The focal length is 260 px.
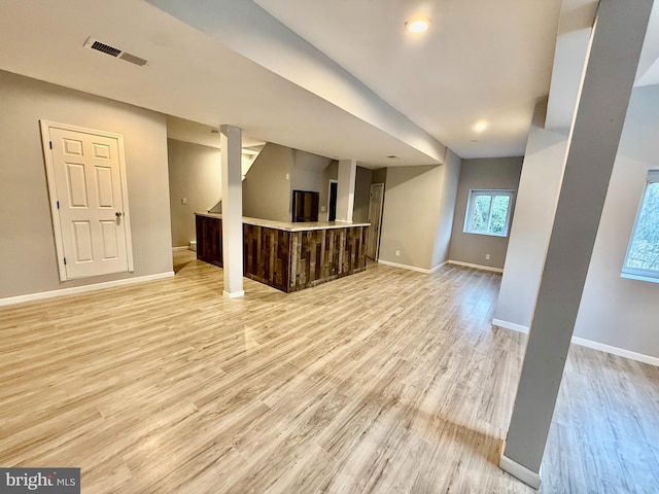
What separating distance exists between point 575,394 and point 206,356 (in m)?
3.14

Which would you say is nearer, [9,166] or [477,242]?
[9,166]

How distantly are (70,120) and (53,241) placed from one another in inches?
59.1

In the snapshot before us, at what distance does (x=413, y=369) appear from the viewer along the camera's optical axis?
2.31m

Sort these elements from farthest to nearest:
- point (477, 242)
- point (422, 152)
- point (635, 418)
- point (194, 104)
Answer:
point (477, 242) > point (422, 152) > point (194, 104) > point (635, 418)

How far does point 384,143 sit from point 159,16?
9.77 feet

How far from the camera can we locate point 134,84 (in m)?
2.26

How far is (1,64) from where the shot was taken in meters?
2.11

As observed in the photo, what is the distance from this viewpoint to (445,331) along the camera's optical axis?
10.0 ft

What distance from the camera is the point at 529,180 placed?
120 inches

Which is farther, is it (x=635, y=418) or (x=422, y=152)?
(x=422, y=152)

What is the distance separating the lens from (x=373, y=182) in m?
7.21

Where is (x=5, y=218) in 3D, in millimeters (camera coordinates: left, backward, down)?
(3614, -2895, -316)

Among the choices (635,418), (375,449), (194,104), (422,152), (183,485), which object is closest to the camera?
(183,485)

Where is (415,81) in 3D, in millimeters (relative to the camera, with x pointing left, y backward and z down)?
(-844, -2547, -1623)

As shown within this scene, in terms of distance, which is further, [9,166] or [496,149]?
[496,149]

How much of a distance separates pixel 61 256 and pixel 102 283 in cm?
60

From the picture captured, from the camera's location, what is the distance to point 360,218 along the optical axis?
7.55m

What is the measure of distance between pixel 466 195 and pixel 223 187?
5.71 metres

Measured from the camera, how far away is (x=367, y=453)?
151cm

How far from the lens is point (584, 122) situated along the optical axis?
116 cm

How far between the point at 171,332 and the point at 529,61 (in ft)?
13.3

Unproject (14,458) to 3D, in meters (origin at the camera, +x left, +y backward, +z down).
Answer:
(1.65, -1.36, 1.11)
